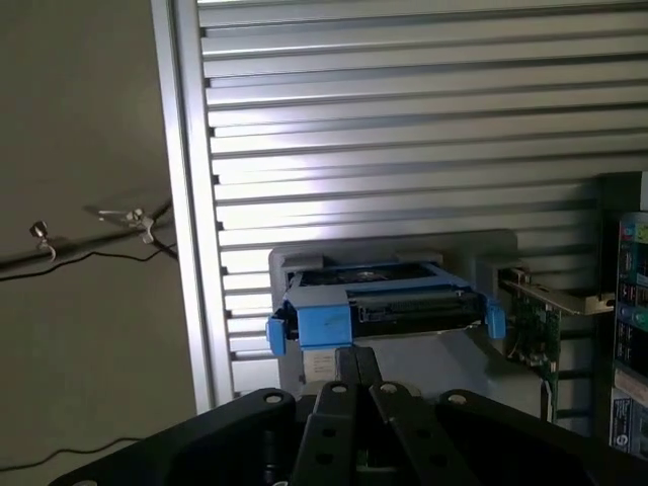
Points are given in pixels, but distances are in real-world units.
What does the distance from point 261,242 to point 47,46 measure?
1248 millimetres

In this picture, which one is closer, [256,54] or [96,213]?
[256,54]

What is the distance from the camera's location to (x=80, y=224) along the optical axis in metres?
1.215

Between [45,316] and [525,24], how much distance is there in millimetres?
1443

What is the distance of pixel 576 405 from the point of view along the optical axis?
1.227ft

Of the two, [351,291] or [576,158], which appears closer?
[351,291]

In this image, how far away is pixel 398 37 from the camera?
32.9 cm

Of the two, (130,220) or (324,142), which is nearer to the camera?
(324,142)

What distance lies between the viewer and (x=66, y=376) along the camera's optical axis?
1264 mm

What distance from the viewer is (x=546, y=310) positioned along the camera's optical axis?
0.283m

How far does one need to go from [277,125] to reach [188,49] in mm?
97

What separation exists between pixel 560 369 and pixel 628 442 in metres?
0.085

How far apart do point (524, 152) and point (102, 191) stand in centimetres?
120.5

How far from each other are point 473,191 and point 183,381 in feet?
3.834

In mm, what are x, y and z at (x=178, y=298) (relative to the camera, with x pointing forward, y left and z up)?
(1217, 444, -156)

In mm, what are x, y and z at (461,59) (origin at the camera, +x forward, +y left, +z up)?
(331, -115, 158)

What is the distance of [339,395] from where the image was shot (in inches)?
4.06

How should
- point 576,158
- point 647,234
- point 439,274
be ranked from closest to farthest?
point 439,274, point 647,234, point 576,158

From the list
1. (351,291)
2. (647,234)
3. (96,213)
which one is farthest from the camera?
(96,213)

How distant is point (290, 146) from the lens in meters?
0.341

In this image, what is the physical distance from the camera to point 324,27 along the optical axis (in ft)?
1.077

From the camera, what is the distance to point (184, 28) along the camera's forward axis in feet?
1.081

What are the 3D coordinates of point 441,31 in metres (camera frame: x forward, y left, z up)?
(0.328, -0.098, 0.179)
